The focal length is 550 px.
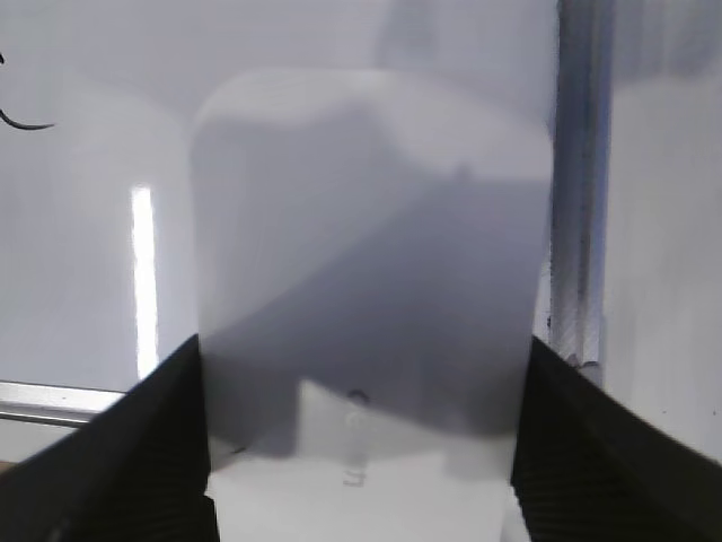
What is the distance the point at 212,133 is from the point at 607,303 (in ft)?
0.574

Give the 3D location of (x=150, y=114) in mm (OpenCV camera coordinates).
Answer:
(-92, -59, 242)

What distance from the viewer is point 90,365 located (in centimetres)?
26.3

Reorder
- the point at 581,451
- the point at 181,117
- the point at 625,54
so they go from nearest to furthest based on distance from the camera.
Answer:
the point at 581,451 → the point at 625,54 → the point at 181,117

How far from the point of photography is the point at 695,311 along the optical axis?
20.8 centimetres

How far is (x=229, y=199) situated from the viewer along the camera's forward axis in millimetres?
94

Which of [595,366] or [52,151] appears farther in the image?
[52,151]

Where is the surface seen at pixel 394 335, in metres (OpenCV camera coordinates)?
(0.006, 0.015, 0.099)

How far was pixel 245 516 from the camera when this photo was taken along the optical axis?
0.367ft

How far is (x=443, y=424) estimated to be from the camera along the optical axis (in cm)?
10.4

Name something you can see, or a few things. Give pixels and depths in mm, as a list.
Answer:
- eraser (361, 226): 95 mm

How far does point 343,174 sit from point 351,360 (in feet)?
0.111

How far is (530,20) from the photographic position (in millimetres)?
205

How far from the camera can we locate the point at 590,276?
0.211m

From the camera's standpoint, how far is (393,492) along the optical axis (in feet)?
0.354

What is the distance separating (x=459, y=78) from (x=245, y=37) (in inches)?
3.54

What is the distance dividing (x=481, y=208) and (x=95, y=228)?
0.214 metres
